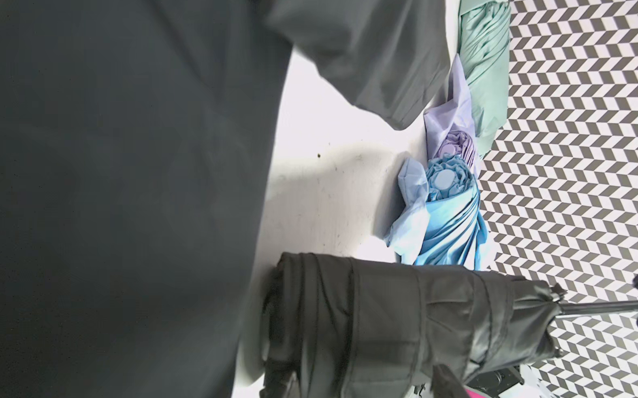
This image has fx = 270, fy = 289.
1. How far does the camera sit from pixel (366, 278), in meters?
0.101 meters.
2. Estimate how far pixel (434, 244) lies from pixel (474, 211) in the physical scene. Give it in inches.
1.7 inches.
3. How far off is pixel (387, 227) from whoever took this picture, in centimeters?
22.4 centimeters.
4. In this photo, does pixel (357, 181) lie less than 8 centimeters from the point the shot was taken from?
No.
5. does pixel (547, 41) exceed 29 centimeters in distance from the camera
Yes.
